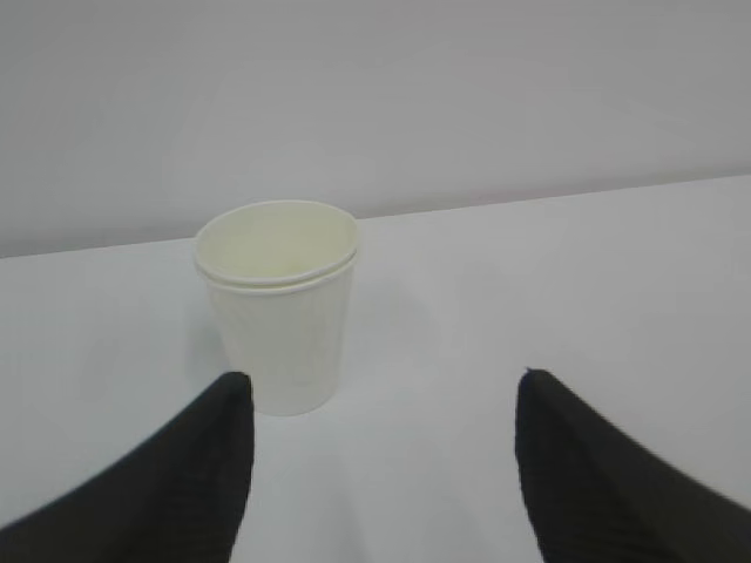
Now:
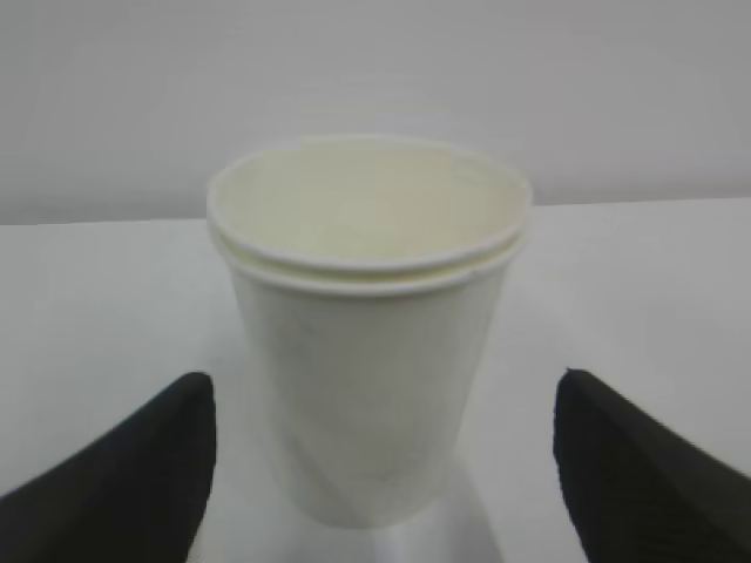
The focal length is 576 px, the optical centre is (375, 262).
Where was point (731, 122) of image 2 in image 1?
[554, 140]
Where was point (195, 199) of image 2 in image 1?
[165, 223]
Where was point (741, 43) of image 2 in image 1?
[551, 87]
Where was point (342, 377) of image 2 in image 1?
[267, 331]
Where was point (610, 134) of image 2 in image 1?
[467, 155]
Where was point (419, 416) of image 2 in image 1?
[312, 350]
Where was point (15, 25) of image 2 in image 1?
[27, 111]
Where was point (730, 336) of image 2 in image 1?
[527, 294]
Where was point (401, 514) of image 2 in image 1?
[311, 407]
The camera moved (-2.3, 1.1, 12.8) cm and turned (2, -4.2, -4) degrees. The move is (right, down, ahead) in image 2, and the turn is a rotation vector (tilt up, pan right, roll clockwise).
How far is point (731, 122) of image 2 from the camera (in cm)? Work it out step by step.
In image 1: (554, 140)
Lens distortion: small
With the camera's turn undone = (554, 140) rotated by (-2, 4.2, 4) degrees = (608, 172)
Parallax in x = 608 − 731 = -123 px
Pixels from centre = 608 − 375 = 233 px
Depth = (focal length × move right − pixels from centre × move ahead) / parallax = (576 × (-2.3) − 233 × 12.8) / (-123) = (-1324.8 − 2982.4) / (-123) = -4307.2 / (-123) = 35.0 cm
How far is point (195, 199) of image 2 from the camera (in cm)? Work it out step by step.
In image 1: (165, 223)
Lens distortion: small
With the camera's turn undone = (165, 223) rotated by (-2, 4.2, 4) degrees = (214, 231)
Parallax in y = 231 − 199 = 32 px
Pixels from centre = 231 − 262 = -31 px
Depth = (focal length × move down − pixels from centre × move ahead) / parallax = (576 × 1.1 − (-31) × 12.8) / 32 = (633.6 − (-396.8)) / 32 = 1030.4 / 32 = 32.2 cm
